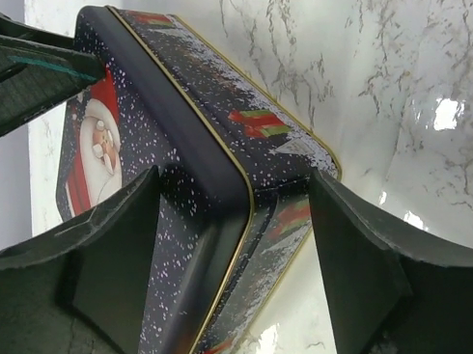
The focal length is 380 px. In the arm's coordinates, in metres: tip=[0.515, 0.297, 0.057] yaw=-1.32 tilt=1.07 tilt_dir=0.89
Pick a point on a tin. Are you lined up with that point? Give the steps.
Tin: at (175, 116)
Going straight down, the gripper lands at: (235, 178)
Gap right in the image: about -0.020 m
Gap up in the image: about 0.025 m
Image right, in the arm's axes = (cos(yaw), sin(yaw)) = (cos(-1.32), sin(-1.32)) = (0.248, -0.969)
Image up, in the arm's axes = (-sin(yaw), cos(yaw)) = (0.969, 0.248)
Move = gap right * image right + gap up * image up = -0.020 * (0.248, -0.969) + 0.025 * (0.969, 0.248) = (0.019, 0.026) m
Goal = tip + move = (0.515, 0.297) + (0.019, 0.026) = (0.534, 0.323) m
Length of the move = sqrt(0.019^2 + 0.026^2) = 0.032 m
Lined up (within 0.02 m)? 0.032 >= 0.02, so no
